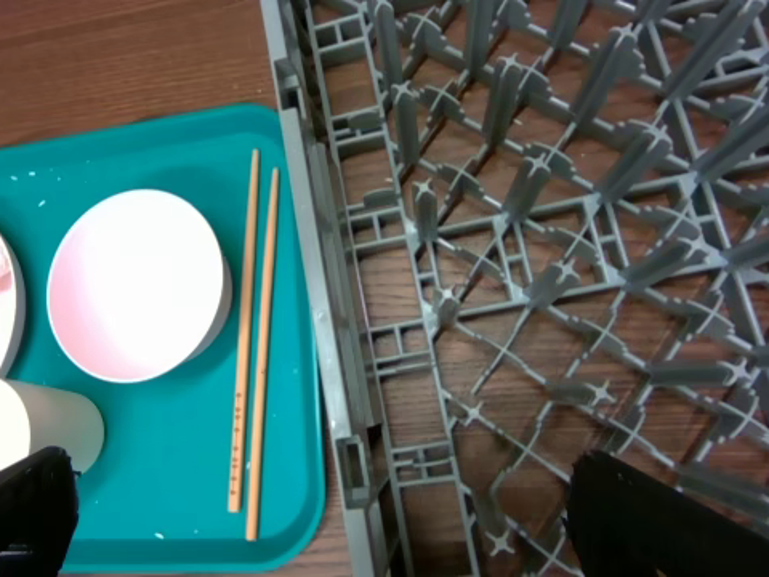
Side to side, the width of the bowl at (x=138, y=279) is about 11.7cm.
The camera sees the bowl at (x=138, y=279) at a depth of 35.9cm.
